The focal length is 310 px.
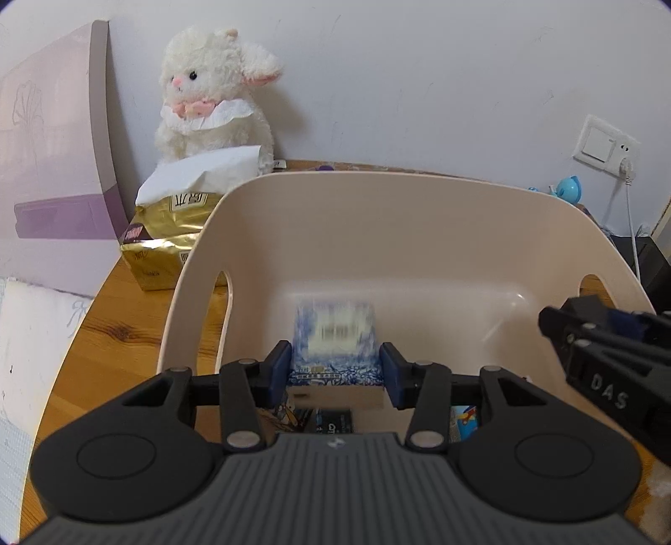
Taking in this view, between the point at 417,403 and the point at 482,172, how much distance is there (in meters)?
0.497

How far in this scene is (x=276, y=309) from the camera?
0.897 ft

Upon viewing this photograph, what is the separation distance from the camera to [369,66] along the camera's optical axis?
14.31 inches

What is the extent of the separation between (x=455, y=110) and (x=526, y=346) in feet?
1.135

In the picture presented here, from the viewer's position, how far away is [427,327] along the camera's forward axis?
0.271 m

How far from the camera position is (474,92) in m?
0.373

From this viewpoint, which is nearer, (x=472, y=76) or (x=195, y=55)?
(x=195, y=55)

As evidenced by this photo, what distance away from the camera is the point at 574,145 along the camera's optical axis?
0.399m

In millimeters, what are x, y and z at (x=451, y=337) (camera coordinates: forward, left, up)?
(264, -103, -58)

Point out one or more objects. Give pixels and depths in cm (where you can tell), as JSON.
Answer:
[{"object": "white plush lamb", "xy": [214, 97], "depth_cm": 30.2}, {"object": "cream plastic basket", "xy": [378, 210], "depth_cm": 23.6}, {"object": "gold tissue pack", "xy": [168, 235], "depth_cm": 25.0}, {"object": "lilac box", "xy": [55, 159]}, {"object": "blue-and-white patterned box", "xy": [336, 340], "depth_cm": 14.8}]

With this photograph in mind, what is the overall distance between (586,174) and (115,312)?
760 millimetres

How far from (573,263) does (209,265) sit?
0.298m

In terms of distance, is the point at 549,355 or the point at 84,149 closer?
the point at 549,355

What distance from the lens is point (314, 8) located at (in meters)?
0.303

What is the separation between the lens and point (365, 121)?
1.406ft

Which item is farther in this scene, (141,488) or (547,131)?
(547,131)

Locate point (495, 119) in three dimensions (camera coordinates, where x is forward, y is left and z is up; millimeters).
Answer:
(399, -246, 238)

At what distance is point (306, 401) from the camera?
0.141 m
